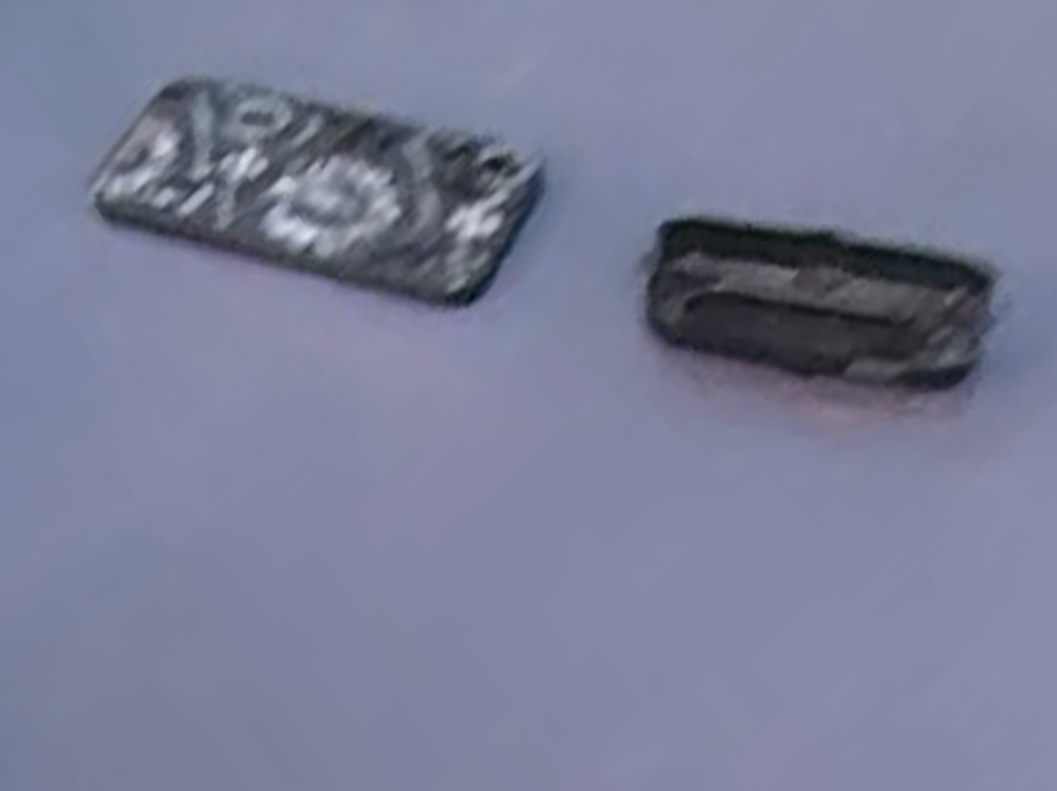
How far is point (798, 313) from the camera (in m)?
0.560
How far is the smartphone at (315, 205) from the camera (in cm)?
64.0
